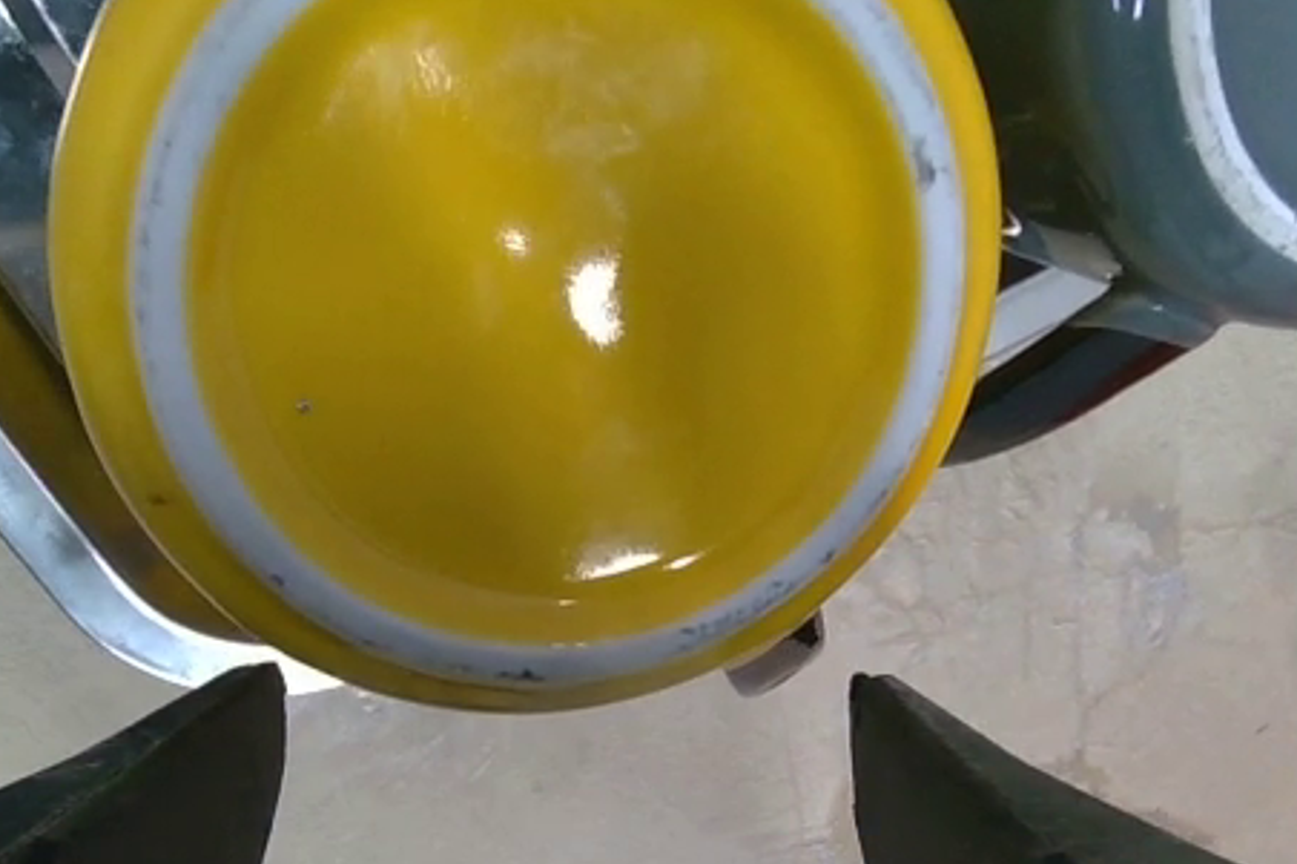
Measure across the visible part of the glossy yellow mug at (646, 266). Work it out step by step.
Actual size ≈ 7.8 cm
Edge pixels: (53, 266), (994, 266)
Size in the image = 994 - 53 = 941 px
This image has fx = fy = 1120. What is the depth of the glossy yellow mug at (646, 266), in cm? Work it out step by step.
Depth = focal length × actual size / size in the image = 1120 × 7.8 / 941 = 9.3 cm
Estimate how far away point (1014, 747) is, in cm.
25.6
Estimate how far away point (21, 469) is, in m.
0.164
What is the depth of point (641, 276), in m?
0.093
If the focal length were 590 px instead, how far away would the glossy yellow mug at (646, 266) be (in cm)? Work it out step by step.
Depth = focal length × actual size / size in the image = 590 × 7.8 / 941 = 4.9 cm
